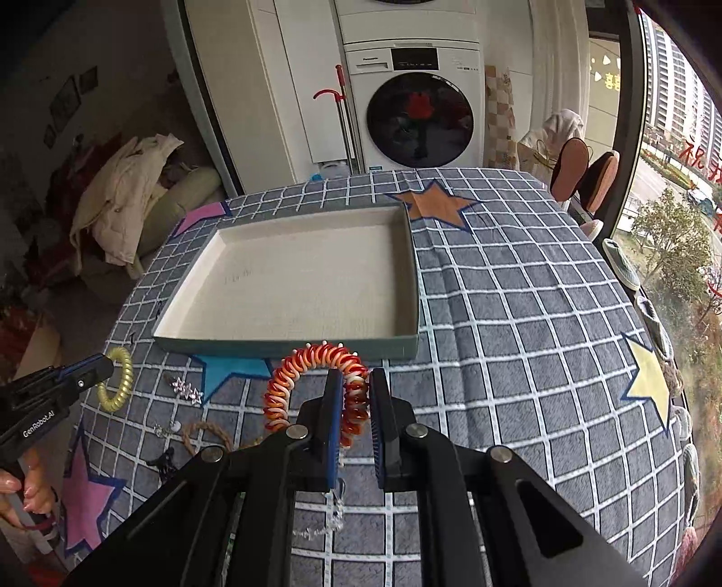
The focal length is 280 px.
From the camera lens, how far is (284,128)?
3.001ft

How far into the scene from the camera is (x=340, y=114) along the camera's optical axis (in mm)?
906

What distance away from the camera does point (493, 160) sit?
3.751 ft

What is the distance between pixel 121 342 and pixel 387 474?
0.45 metres

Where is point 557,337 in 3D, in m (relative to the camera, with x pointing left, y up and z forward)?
(-0.199, -0.028, 0.218)

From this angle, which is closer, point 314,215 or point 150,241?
point 314,215

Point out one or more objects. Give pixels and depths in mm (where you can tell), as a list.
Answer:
- yellow coil bracelet (118, 382)
- checked tablecloth (519, 316): 242 mm
- red coil bracelet (289, 384)

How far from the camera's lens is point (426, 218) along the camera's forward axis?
1.205ft

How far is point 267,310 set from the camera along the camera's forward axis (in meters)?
0.29

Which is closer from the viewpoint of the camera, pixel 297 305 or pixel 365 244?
pixel 297 305

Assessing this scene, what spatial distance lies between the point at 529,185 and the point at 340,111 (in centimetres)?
82.2

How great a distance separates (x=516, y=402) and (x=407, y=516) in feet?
0.41

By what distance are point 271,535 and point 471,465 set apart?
0.05 m

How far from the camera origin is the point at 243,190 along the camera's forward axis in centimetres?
112.0

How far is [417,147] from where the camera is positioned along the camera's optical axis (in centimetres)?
112.5

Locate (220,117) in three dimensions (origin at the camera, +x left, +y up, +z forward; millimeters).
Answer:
(538, 772, 833)

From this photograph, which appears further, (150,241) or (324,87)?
(324,87)

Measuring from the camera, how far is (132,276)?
0.93 meters
